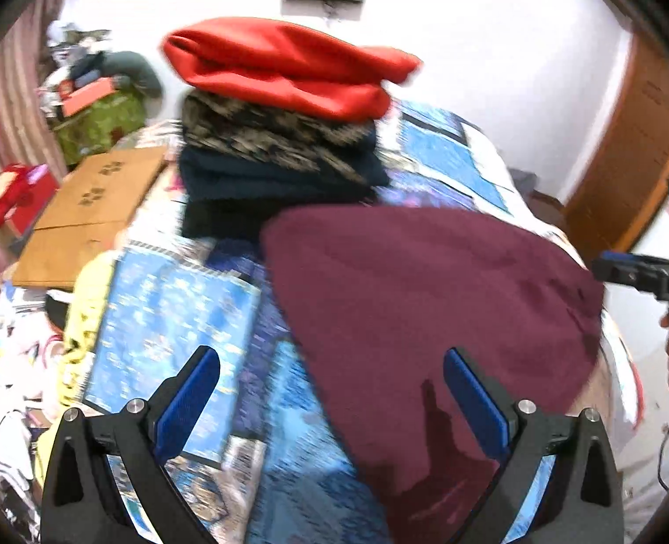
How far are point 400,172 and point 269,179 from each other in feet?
0.811

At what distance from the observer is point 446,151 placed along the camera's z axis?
60.1 cm

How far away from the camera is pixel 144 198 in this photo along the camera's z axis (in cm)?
50.9

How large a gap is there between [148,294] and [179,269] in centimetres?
4.9

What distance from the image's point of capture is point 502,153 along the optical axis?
1.445 meters

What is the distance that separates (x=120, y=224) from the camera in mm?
424

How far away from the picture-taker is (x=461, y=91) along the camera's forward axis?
115.9cm

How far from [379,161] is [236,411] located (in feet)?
1.011

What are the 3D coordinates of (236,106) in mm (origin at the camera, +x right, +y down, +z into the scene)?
(-86, -145, 193)

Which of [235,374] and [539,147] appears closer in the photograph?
[235,374]

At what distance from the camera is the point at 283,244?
25.2cm

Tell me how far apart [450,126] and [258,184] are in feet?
2.186

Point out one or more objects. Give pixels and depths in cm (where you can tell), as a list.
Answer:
- folded maroon garment (423, 315)
- wooden door (630, 156)
- cardboard box (89, 209)
- patterned bedspread (173, 315): 25.0 cm

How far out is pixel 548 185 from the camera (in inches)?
62.48

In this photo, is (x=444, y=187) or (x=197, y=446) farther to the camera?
(x=444, y=187)

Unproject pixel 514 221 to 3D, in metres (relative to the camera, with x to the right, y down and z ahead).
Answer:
(0.386, -0.108, 0.478)

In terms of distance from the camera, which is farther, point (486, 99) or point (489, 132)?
point (489, 132)

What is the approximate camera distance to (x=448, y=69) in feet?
3.501
